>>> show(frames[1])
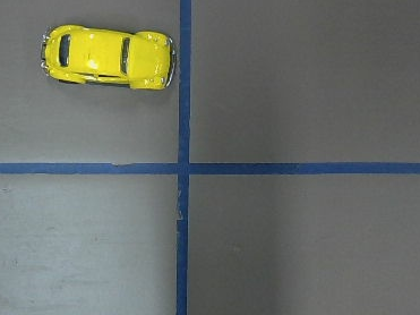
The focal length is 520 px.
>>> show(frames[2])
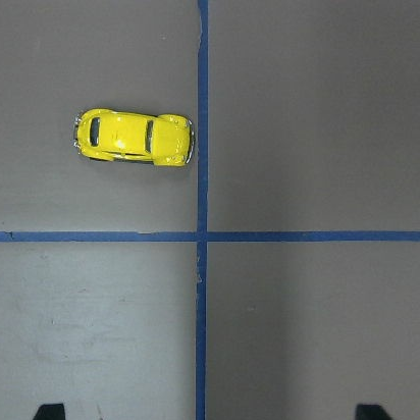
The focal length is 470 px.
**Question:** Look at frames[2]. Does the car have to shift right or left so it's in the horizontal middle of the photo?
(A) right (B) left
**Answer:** A

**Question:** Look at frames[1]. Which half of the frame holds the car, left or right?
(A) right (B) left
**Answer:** B

